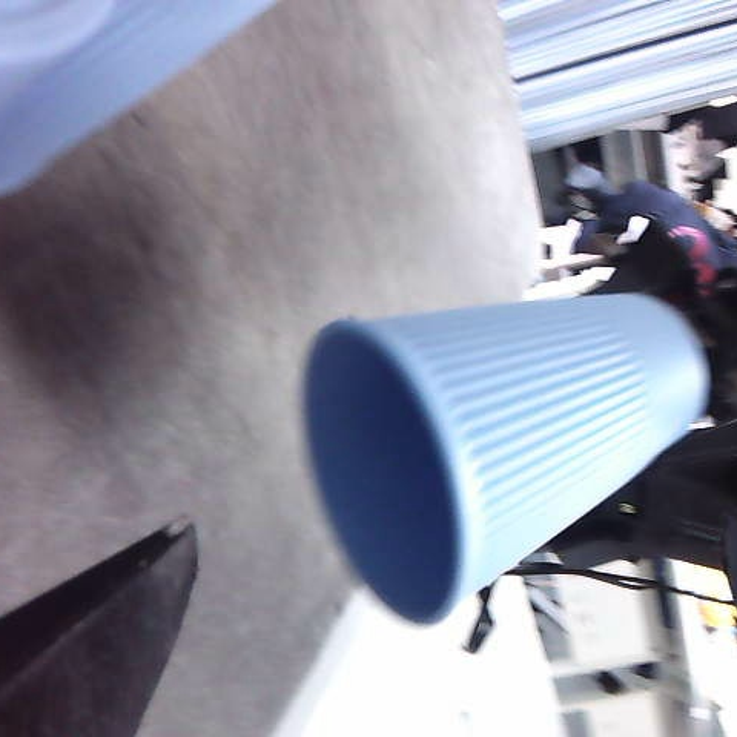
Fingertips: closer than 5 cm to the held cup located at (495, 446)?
yes

